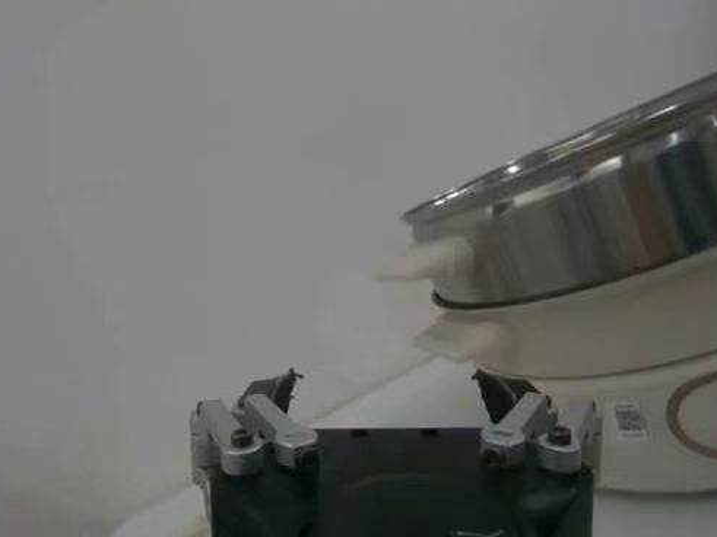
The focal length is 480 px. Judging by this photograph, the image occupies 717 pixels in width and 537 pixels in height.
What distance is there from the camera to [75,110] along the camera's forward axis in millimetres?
559

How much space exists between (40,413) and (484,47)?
0.754 meters

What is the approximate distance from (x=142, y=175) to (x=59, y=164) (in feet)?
0.301

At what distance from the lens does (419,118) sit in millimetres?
658

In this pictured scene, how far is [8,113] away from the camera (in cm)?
54.4

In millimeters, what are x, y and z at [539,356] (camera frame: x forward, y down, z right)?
(285, 53, 108)

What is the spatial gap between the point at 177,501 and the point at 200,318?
0.230m

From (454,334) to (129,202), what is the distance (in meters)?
0.453

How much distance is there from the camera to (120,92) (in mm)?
568

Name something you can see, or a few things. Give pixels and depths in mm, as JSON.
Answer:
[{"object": "steamer", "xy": [653, 190], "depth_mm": 230}]

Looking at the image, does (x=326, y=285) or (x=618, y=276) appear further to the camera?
(x=326, y=285)

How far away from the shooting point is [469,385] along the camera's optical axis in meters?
0.572

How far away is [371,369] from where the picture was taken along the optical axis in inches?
26.53

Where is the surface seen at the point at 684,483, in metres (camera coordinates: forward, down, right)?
(0.255, 0.116, 0.176)

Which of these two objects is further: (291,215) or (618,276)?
(291,215)

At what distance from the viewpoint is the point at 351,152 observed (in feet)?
2.102

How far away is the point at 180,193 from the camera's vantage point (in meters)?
0.597
